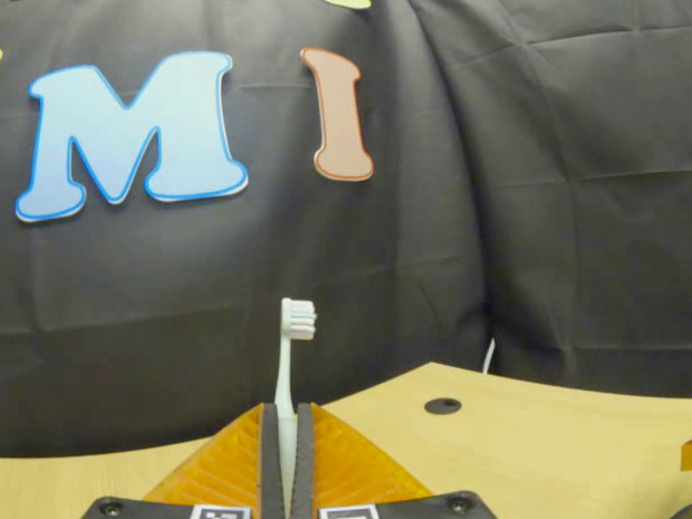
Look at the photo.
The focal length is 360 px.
From where the picture was taken, pixel (569,164) is about 0.691 m away.
Looking at pixel (126,490) and pixel (208,21), what sits nearer the lens is pixel (126,490).
Along the camera's viewing axis, pixel (243,185) is 0.596 m out.
